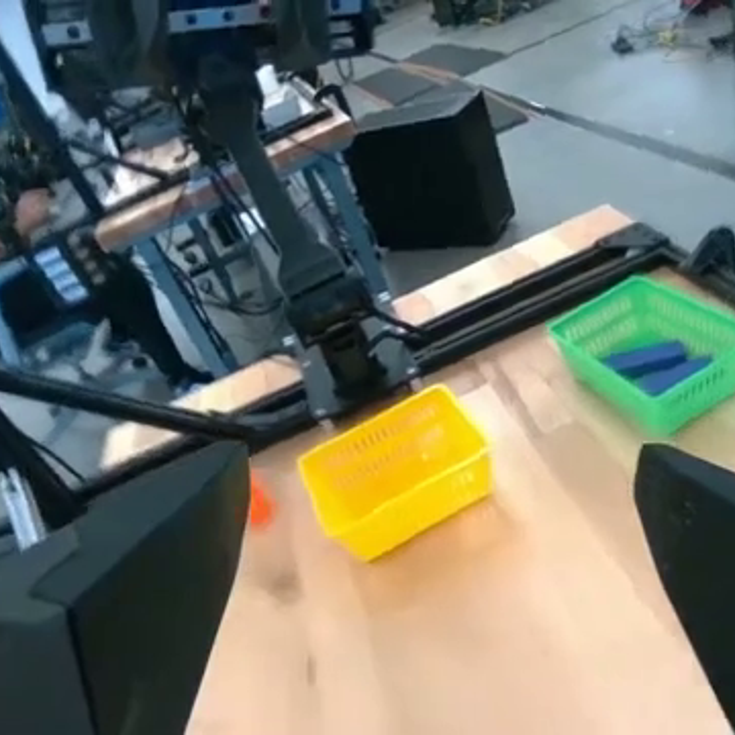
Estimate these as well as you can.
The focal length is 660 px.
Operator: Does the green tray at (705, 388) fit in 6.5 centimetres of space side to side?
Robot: No
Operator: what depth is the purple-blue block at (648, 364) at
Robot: About 59 centimetres
